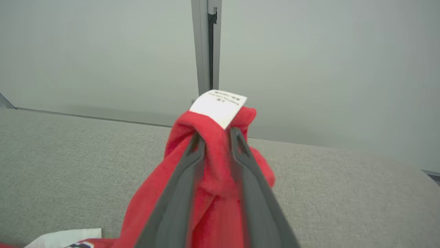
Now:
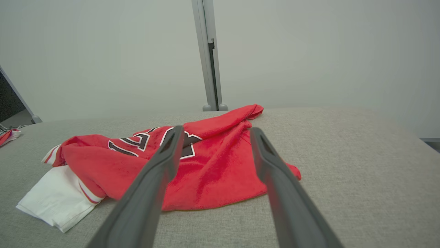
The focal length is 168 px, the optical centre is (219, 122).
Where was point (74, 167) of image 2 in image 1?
out of view
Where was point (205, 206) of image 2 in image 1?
out of view
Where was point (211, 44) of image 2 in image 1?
[213, 16]
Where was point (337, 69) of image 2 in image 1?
[379, 82]
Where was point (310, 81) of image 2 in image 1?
[338, 90]
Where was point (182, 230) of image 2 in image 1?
out of view
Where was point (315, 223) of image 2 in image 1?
on the gripper
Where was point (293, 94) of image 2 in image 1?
[310, 102]
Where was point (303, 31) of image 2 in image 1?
[354, 20]
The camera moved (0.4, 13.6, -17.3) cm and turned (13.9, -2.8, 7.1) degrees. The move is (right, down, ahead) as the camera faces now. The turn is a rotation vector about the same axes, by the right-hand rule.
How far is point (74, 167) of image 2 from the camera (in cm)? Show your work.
Same point in image 1: out of view, so can't triangulate
Estimated depth ~ 22.1 cm
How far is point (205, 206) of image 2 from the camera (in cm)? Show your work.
Same point in image 1: out of view, so can't triangulate
Estimated depth ~ 20.1 cm
